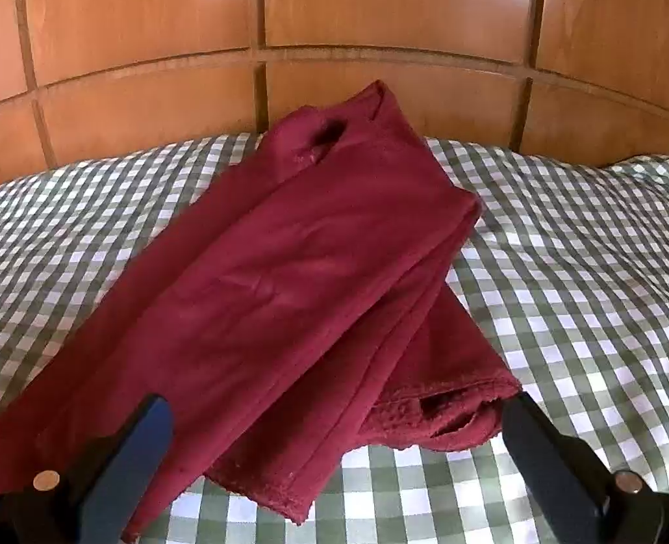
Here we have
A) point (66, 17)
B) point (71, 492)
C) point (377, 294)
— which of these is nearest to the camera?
point (71, 492)

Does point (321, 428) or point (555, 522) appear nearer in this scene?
point (555, 522)

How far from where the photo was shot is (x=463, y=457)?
0.20m

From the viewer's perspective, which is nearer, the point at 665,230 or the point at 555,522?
the point at 555,522

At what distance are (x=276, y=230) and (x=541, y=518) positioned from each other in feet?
0.86

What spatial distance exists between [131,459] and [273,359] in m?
0.13

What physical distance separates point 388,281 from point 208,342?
12.1 cm

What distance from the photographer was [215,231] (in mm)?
332

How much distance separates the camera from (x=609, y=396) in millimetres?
220

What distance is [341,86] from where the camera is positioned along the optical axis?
515mm

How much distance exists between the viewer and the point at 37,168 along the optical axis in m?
0.53

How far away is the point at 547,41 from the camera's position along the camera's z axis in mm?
464

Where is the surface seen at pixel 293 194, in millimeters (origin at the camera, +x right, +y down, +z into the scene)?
(-35, -65, 331)

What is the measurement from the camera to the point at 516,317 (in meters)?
0.28

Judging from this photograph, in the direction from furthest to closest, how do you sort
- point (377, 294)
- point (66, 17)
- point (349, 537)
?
point (66, 17), point (377, 294), point (349, 537)

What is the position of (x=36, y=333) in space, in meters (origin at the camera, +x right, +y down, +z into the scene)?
(-0.252, 0.050, 0.267)

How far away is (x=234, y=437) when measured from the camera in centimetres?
17.5

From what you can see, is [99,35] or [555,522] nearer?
[555,522]

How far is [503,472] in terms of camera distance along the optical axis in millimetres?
192

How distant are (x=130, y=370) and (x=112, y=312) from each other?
0.08 m

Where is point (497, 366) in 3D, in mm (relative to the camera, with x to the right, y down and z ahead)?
(94, 53, 212)

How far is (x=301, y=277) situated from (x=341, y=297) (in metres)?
0.03

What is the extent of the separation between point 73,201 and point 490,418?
0.51 m
